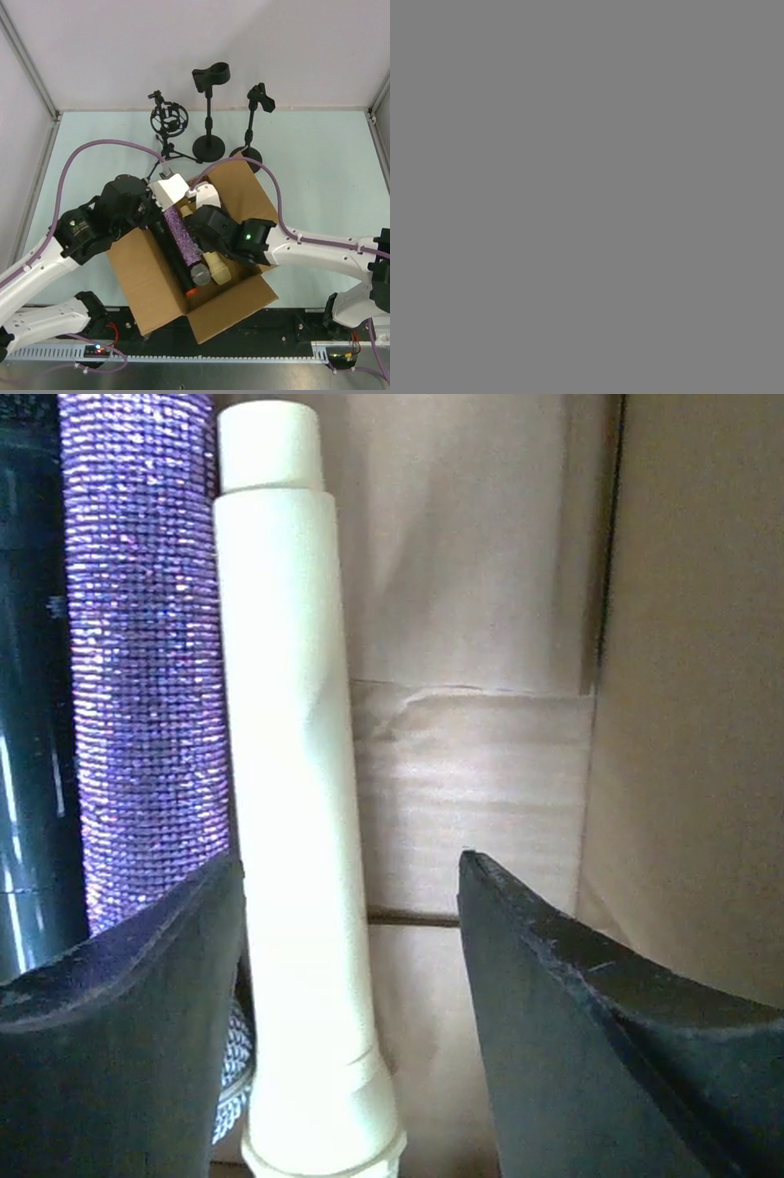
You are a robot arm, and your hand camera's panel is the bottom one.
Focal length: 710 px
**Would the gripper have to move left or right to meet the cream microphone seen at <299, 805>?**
Left.

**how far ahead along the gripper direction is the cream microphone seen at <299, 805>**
Approx. 2.8 cm.

